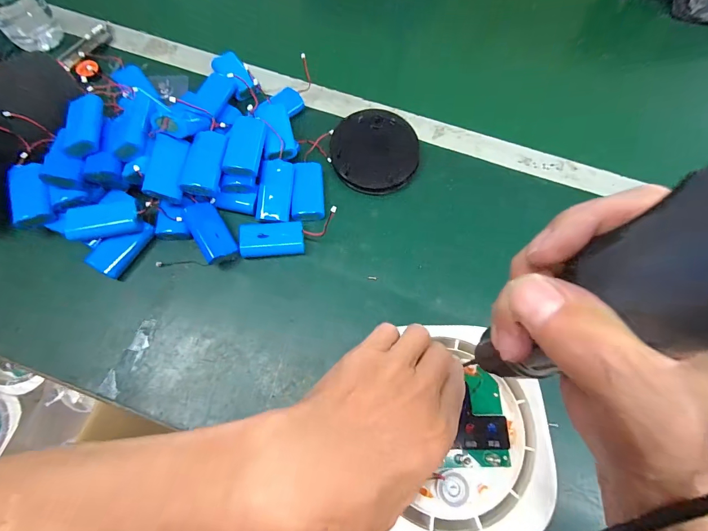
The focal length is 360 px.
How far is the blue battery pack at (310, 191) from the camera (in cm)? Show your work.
Edge pixels: (308, 161), (307, 220)
Actual size ≈ 6.8 cm
Apparent size = √((308 − 307)² + (220 − 161)²) = 59 px
Distance from the camera = focal length × actual size / apparent size = 360 × 6.8 / 59 = 41.5 cm
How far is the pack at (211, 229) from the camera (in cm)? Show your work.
Edge pixels: (193, 203), (225, 260)
Actual size ≈ 7.0 cm
Apparent size = √((225 − 193)² + (260 − 203)²) = 65 px
Distance from the camera = focal length × actual size / apparent size = 360 × 7.0 / 65 = 38.8 cm
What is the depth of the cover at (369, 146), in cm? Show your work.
Edge pixels: (328, 151), (420, 151)
Actual size ≈ 11.2 cm
Apparent size = 420 − 328 = 92 px
Distance from the camera = focal length × actual size / apparent size = 360 × 11.2 / 92 = 43.8 cm
